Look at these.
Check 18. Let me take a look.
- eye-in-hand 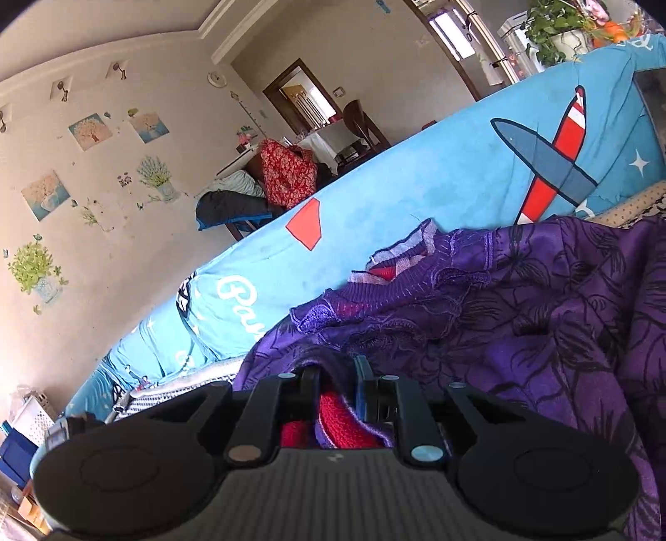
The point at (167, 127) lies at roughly 7 ft from the camera.
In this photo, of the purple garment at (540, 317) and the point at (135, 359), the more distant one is the point at (135, 359).
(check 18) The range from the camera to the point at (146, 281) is 6 ft.
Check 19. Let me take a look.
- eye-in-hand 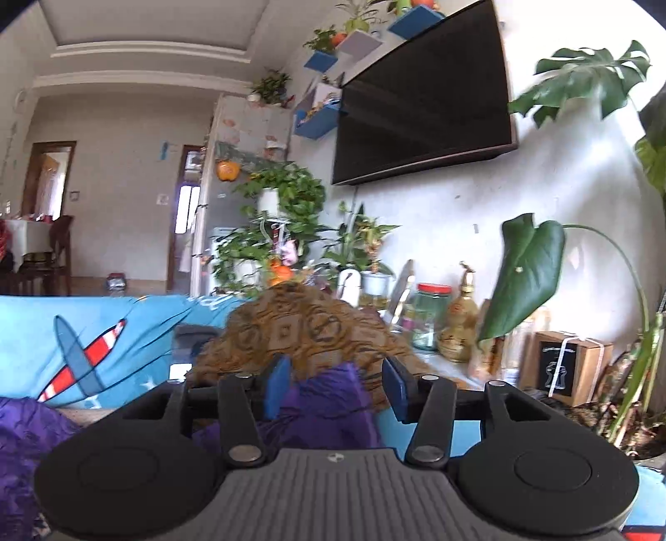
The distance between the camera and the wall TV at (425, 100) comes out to 3 ft.
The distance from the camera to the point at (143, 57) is 7 ft.
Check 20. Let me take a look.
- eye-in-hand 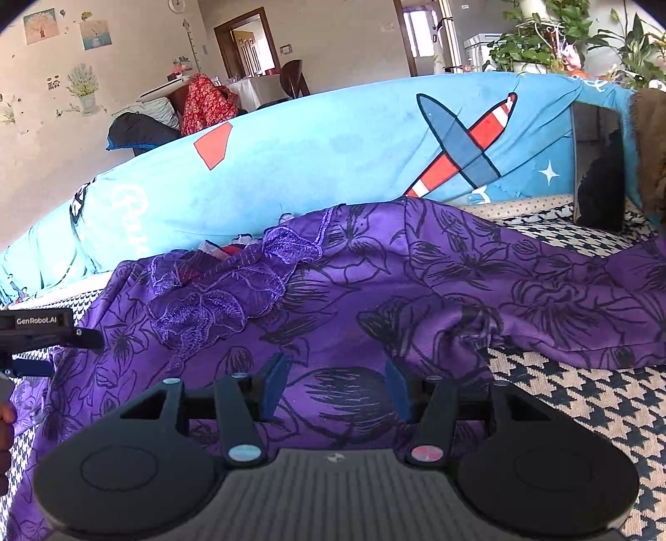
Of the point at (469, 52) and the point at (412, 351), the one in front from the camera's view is the point at (412, 351).
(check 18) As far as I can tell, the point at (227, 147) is 9 ft from the camera.
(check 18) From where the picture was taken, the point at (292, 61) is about 11 ft away.
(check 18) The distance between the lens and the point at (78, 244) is 5 ft.
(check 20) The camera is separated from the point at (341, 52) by 10 ft.
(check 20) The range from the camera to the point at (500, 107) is 1 ft.
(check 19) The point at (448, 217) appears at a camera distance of 3 ft.
